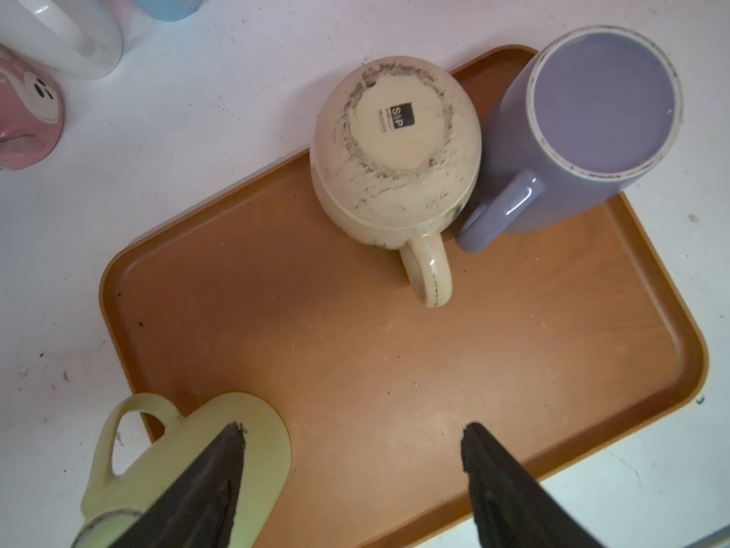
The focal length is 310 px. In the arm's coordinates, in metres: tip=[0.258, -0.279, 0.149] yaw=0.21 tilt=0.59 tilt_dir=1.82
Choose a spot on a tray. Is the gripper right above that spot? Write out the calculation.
Tray: pixel (386, 360)
Spot straight below the gripper: (356, 364)
Offset right in the picture ≈ 0.022 m
Offset up in the picture ≈ 0.002 m
Picture right, in the arm's axes = (cos(yaw), sin(yaw)) = (cos(0.21), sin(0.21)) = (0.978, 0.208)
Picture up, in the arm's axes = (-sin(yaw), cos(yaw)) = (-0.208, 0.978)
Move = offset right × picture right + offset up × picture up = 0.022 × (0.978, 0.208) + 0.002 × (-0.208, 0.978) = (0.021, 0.007) m
Goal = tip + move = (0.258, -0.279) + (0.021, 0.007) = (0.279, -0.272) m
Distance to move = √(0.021² + 0.007²) = 0.022 m
Lined up (within 0.02 m)? 0.022 ≥ 0.02, so no
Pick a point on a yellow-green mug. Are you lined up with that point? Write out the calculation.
Yellow-green mug: pixel (168, 450)
Spot straight below the gripper: (356, 364)
Offset right in the picture ≈ -0.099 m
Offset up in the picture ≈ -0.031 m
Picture right, in the arm's axes = (cos(yaw), sin(yaw)) = (cos(0.21), sin(0.21)) = (0.978, 0.208)
Picture up, in the arm's axes = (-sin(yaw), cos(yaw)) = (-0.208, 0.978)
Move = offset right × picture right + offset up × picture up = -0.099 × (0.978, 0.208) + (-0.031) × (-0.208, 0.978) = (-0.090, -0.051) m
Goal = tip + move = (0.258, -0.279) + (-0.090, -0.051) = (0.168, -0.330) m
Distance to move = √((-0.090)² + (-0.051)²) = 0.103 m
Lined up (within 0.02 m)? 0.103 ≥ 0.02, so no
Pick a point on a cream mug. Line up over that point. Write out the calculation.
Cream mug: pixel (396, 142)
Spot straight below the gripper: (356, 364)
Offset right in the picture ≈ 0.020 m
Offset up in the picture ≈ 0.113 m
Picture right, in the arm's axes = (cos(yaw), sin(yaw)) = (cos(0.21), sin(0.21)) = (0.978, 0.208)
Picture up, in the arm's axes = (-sin(yaw), cos(yaw)) = (-0.208, 0.978)
Move = offset right × picture right + offset up × picture up = 0.020 × (0.978, 0.208) + 0.113 × (-0.208, 0.978) = (-0.004, 0.115) m
Goal = tip + move = (0.258, -0.279) + (-0.004, 0.115) = (0.254, -0.164) m
Distance to move = √((-0.004)² + 0.115²) = 0.115 m
Lined up to begin with (within 0.02 m)? 0.115 ≥ 0.02, so no
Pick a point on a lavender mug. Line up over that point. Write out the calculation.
Lavender mug: pixel (600, 104)
Spot straight below the gripper: (356, 364)
Offset right in the picture ≈ 0.120 m
Offset up in the picture ≈ 0.131 m
Picture right, in the arm's axes = (cos(yaw), sin(yaw)) = (cos(0.21), sin(0.21)) = (0.978, 0.208)
Picture up, in the arm's axes = (-sin(yaw), cos(yaw)) = (-0.208, 0.978)
Move = offset right × picture right + offset up × picture up = 0.120 × (0.978, 0.208) + 0.131 × (-0.208, 0.978) = (0.090, 0.153) m
Goal = tip + move = (0.258, -0.279) + (0.090, 0.153) = (0.348, -0.126) m
Distance to move = √(0.090² + 0.153²) = 0.178 m
Lined up to begin with (within 0.02 m)? 0.178 ≥ 0.02, so no
